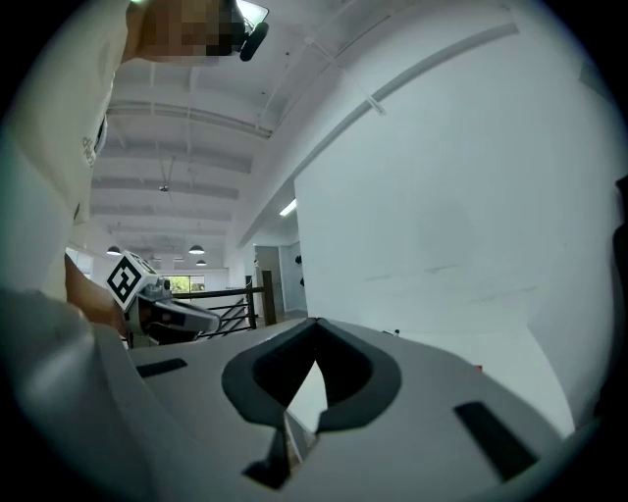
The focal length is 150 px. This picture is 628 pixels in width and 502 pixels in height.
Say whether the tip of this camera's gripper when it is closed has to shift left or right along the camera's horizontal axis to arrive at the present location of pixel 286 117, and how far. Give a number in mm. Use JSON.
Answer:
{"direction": "left", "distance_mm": 377}

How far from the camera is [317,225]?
44.24 inches

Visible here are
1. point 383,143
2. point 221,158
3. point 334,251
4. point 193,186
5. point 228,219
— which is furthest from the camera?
point 228,219

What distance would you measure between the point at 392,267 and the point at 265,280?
1823mm

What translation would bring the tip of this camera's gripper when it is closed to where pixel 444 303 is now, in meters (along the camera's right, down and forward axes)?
(0.539, 0.163, 0.364)

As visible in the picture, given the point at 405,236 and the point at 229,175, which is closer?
the point at 405,236

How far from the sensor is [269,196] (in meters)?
1.776

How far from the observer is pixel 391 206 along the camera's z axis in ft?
2.217

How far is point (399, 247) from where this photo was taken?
0.644 m

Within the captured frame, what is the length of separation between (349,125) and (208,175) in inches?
134.64

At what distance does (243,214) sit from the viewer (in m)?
2.933

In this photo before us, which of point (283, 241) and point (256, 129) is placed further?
point (283, 241)

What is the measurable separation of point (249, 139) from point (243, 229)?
173.8cm

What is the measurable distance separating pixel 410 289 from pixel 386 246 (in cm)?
23.7

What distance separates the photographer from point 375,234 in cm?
74.8

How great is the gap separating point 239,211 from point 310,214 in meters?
2.851

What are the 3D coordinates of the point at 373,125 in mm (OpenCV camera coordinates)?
(362, -769, 718)

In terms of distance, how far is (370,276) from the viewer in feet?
2.509

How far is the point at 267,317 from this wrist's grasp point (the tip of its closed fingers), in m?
2.201

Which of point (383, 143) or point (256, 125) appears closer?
point (383, 143)

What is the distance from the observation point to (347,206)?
2.933 ft

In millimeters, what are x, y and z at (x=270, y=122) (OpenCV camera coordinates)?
(-648, -1888, 1722)

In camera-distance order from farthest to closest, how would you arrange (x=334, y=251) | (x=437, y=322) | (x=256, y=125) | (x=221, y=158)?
(x=221, y=158), (x=256, y=125), (x=334, y=251), (x=437, y=322)

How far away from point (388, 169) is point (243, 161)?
3089mm

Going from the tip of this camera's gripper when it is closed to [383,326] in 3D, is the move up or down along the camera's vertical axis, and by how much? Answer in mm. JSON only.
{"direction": "down", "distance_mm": 346}

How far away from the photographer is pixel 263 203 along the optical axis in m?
1.946

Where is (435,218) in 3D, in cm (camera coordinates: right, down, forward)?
(50.7, -13.7, 51.6)
